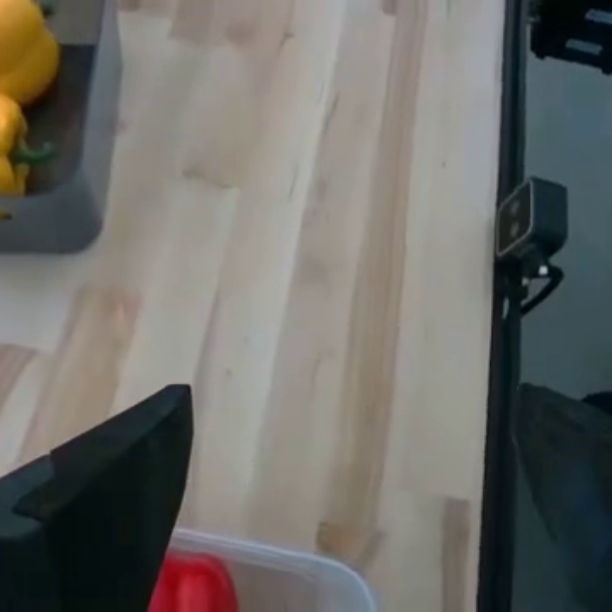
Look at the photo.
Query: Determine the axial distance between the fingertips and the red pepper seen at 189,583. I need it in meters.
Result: 0.093
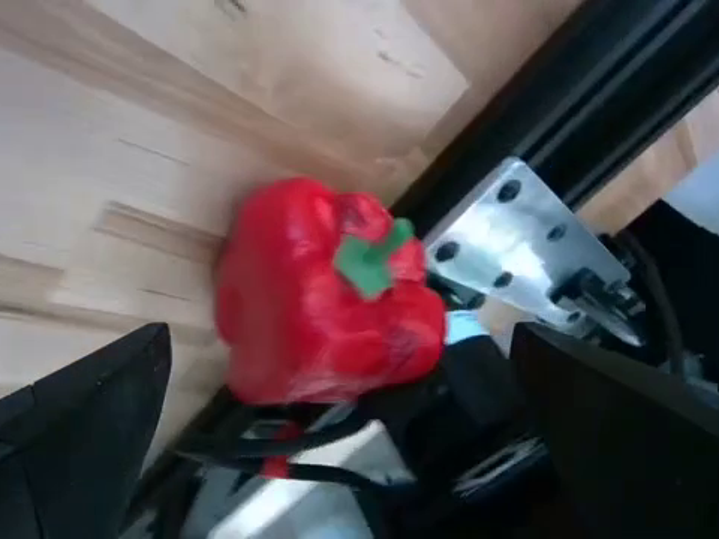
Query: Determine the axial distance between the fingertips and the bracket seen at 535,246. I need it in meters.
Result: 0.110
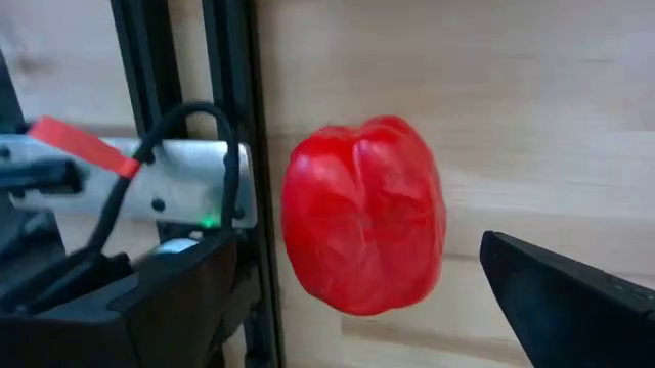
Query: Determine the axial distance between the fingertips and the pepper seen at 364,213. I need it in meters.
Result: 0.023
